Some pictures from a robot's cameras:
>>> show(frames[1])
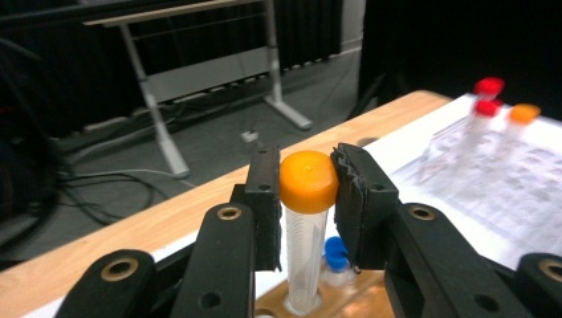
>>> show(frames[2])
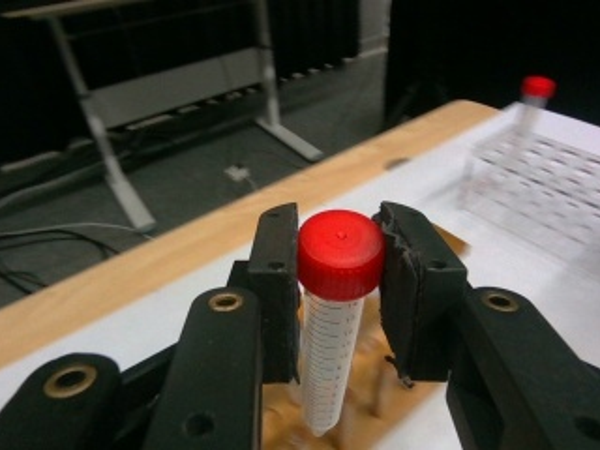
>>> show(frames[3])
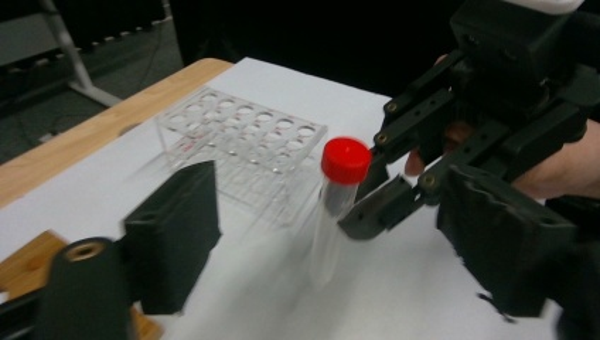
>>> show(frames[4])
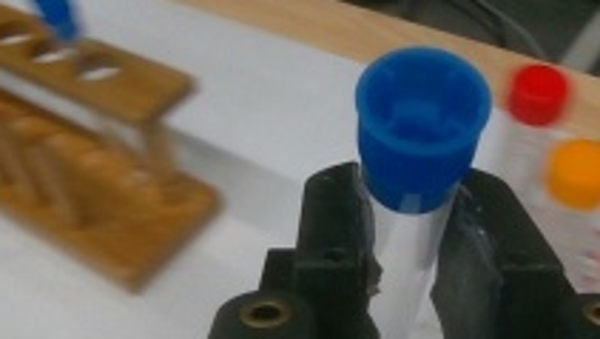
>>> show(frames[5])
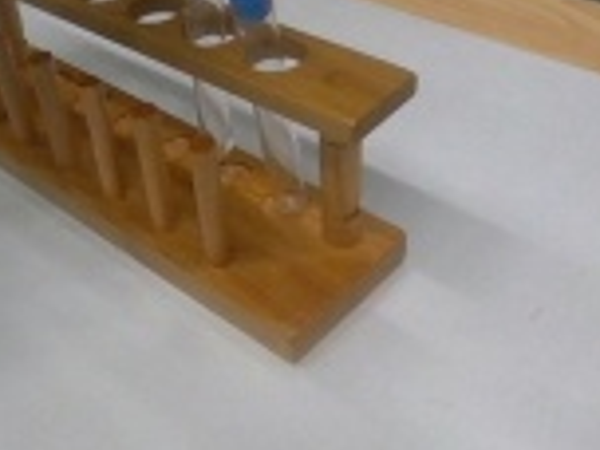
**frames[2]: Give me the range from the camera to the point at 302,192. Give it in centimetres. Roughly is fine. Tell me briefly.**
Estimated at 52cm.

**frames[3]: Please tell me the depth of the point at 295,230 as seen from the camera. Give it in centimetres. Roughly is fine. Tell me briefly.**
Somewhere near 30cm.

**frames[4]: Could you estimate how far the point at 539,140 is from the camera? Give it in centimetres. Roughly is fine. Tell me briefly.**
I'd estimate 20cm.

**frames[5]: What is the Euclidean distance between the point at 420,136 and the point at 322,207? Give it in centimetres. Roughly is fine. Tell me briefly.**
~10cm

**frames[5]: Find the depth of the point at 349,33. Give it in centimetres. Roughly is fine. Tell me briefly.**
Looks like 47cm.

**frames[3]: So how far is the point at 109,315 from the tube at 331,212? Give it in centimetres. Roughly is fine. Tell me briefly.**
Around 11cm.

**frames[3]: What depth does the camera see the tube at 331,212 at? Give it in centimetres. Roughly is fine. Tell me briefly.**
15cm or so.

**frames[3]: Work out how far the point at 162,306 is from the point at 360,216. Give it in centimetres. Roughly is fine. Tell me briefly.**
10cm or so.

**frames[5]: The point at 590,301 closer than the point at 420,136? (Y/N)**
Y.

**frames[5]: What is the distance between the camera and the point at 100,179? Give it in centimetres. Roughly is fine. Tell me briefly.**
35cm.

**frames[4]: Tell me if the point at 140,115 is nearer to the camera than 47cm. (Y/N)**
Y.

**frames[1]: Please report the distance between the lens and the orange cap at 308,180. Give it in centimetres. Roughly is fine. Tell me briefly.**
Its depth is about 8cm.

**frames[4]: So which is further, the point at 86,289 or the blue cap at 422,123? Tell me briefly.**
That would be the point at 86,289.

